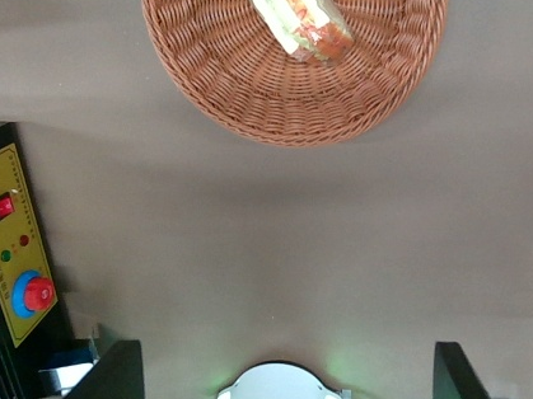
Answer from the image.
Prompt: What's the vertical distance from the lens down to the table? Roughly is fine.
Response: Around 0.56 meters

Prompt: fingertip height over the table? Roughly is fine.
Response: Around 0.43 meters

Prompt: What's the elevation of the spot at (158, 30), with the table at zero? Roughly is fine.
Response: Around 0.06 meters

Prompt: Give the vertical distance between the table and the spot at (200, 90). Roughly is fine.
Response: Around 0.05 meters

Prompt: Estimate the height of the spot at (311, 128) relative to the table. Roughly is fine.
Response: Around 0.05 meters

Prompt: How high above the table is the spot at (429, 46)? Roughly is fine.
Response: Around 0.06 meters

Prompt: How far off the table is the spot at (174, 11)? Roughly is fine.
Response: Around 0.03 meters

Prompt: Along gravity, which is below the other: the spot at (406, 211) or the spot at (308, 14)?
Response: The spot at (406, 211)

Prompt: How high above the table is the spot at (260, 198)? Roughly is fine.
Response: Around 0.00 meters

